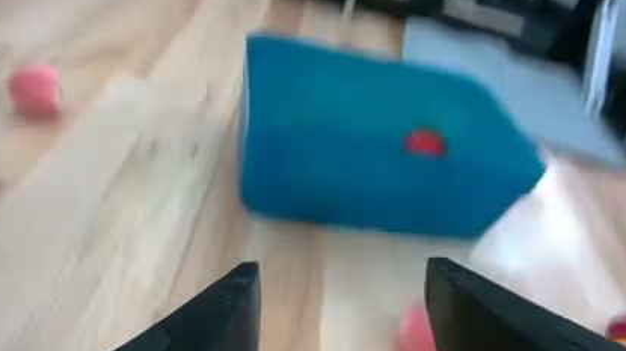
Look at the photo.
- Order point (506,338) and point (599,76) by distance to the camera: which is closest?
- Point (506,338).
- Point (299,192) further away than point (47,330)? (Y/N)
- Y.
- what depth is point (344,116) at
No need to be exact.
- 393 mm.
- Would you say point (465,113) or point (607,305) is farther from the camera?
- Point (465,113).
